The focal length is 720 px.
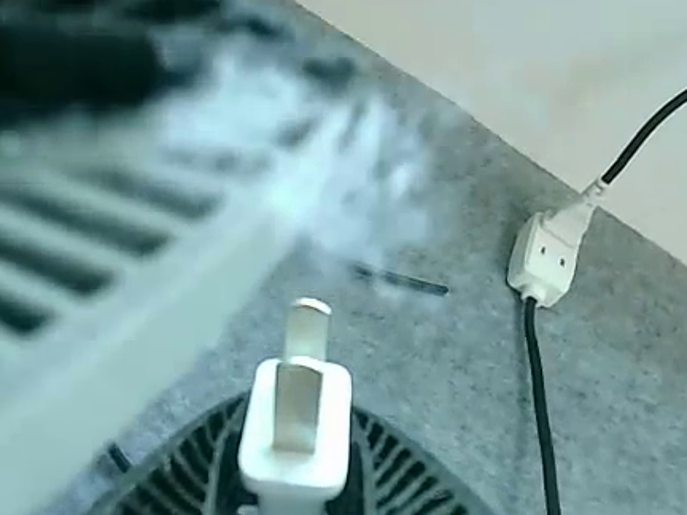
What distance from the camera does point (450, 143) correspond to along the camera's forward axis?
48.4cm

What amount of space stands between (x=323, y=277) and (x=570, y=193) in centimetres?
23.1

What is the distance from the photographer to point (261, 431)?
112 millimetres

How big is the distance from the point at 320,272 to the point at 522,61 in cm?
20.4

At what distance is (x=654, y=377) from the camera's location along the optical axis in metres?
0.42

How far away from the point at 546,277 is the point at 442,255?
0.190ft

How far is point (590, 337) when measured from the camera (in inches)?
16.40

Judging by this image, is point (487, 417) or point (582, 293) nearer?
point (487, 417)

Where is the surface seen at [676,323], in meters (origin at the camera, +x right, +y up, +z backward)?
(0.217, -0.043, -0.468)

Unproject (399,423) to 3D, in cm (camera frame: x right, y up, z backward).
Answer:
(2.4, -7.1, -30.5)

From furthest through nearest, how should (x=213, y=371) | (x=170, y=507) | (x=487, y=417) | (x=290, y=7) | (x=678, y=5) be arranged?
(x=290, y=7) → (x=678, y=5) → (x=487, y=417) → (x=213, y=371) → (x=170, y=507)

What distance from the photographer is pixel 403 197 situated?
0.42 m

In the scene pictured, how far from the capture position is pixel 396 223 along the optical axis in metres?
0.40

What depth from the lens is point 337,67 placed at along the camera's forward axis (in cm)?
48.0

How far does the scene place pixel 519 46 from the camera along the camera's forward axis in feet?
1.45

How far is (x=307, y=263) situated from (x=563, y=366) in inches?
6.08

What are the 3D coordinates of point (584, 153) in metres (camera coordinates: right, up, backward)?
(0.156, 0.067, -0.470)

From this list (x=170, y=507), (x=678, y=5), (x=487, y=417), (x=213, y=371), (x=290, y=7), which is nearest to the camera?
(x=170, y=507)

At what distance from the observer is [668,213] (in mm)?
474

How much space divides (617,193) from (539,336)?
140 mm

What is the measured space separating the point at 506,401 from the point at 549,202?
184mm

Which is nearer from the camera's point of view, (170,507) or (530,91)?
(170,507)
